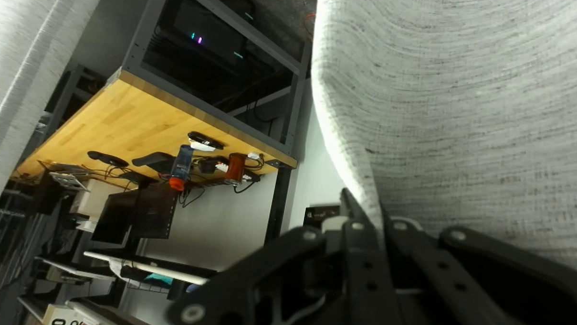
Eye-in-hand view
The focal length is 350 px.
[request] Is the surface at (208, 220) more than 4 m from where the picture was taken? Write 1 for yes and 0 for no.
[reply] 0
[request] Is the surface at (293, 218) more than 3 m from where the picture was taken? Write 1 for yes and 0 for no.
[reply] 0
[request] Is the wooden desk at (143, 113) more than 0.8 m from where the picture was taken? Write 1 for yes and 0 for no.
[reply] 1
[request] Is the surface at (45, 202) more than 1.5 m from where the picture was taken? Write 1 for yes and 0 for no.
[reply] 1
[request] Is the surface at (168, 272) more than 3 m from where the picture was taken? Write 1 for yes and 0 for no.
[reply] 0
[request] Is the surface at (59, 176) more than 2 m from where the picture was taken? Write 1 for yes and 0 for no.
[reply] 1
